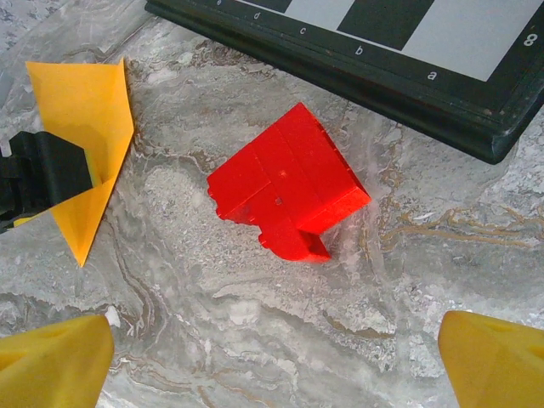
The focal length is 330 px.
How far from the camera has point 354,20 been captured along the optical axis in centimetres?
17.3

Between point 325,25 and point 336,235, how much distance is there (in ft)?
0.386

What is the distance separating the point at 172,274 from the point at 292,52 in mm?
179

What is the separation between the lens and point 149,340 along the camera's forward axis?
25.2cm

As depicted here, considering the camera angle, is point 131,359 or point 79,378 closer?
point 79,378

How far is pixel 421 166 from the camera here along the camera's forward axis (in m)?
0.182

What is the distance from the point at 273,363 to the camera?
20.0 centimetres

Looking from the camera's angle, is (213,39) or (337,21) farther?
(213,39)

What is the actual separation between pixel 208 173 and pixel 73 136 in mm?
171

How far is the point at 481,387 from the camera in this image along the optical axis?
7.7cm

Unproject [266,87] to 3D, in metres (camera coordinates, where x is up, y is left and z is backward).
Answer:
(0.086, 0.005, -0.245)

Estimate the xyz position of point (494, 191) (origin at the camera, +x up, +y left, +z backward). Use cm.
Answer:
(0.6, -10.9, -16.2)

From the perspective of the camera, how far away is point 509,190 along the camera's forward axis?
15.9cm

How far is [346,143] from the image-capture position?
8.10 inches

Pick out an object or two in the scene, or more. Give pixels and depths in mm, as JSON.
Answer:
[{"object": "marble table", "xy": [255, 323], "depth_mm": 212}, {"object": "checkerboard", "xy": [382, 34], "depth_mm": 164}, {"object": "red block", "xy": [284, 183], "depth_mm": 184}]

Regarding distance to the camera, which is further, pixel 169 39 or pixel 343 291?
pixel 169 39

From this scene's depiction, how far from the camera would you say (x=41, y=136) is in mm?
258

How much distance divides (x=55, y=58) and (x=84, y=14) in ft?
0.223
